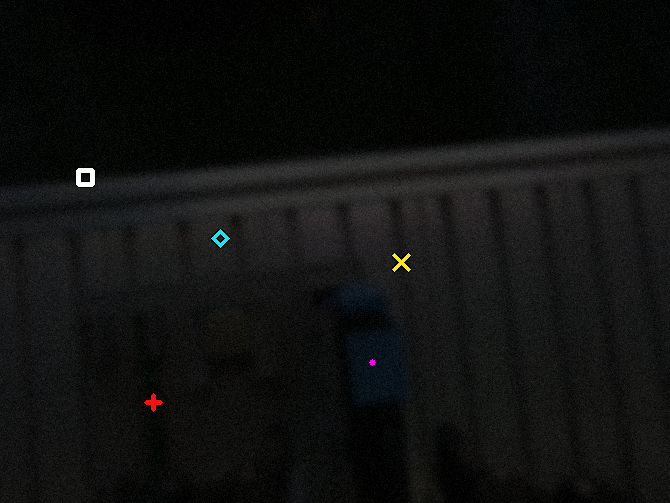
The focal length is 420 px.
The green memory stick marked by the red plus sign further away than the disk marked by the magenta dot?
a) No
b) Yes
b
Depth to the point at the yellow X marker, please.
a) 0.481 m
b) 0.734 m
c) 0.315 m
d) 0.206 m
c
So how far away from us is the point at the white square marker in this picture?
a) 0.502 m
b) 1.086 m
b
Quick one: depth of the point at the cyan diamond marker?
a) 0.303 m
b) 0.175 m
a
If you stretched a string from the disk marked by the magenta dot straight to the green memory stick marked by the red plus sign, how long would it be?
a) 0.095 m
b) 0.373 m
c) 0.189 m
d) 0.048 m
c
